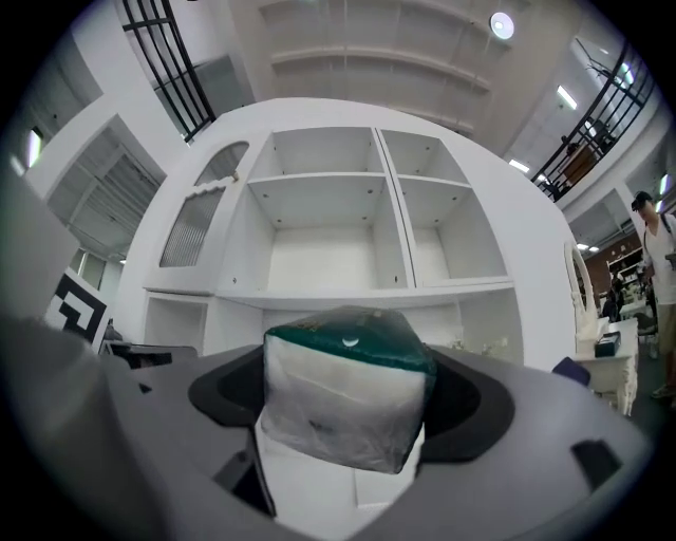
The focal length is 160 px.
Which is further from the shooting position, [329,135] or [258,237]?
[329,135]

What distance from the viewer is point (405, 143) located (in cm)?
52.8

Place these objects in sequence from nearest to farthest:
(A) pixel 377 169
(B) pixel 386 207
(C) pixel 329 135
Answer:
1. (B) pixel 386 207
2. (A) pixel 377 169
3. (C) pixel 329 135

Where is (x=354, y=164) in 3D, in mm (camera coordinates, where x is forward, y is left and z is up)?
(644, -59, 476)

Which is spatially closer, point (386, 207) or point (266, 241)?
point (386, 207)

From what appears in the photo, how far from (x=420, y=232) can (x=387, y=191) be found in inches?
11.75

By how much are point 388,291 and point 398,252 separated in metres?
0.096

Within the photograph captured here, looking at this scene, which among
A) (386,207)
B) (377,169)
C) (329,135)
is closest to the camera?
(386,207)

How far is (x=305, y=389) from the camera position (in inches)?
2.33

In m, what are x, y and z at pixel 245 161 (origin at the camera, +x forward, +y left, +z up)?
(0.400, 0.300, 0.340)

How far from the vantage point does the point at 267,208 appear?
0.483 meters

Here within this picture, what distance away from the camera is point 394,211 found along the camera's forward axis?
0.341m

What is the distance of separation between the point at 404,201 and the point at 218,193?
19.91 inches

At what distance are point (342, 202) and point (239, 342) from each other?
0.491m

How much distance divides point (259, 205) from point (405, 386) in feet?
1.827

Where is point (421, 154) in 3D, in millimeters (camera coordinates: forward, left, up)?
(567, -353, 503)

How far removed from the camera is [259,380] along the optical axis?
67 millimetres

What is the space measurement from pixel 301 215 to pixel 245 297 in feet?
1.143

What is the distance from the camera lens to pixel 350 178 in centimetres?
39.1

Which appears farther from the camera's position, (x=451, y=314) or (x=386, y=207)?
(x=451, y=314)

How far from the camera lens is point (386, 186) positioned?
0.387 metres

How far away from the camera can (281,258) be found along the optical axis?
1.856 ft

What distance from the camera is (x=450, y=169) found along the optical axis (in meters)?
0.466
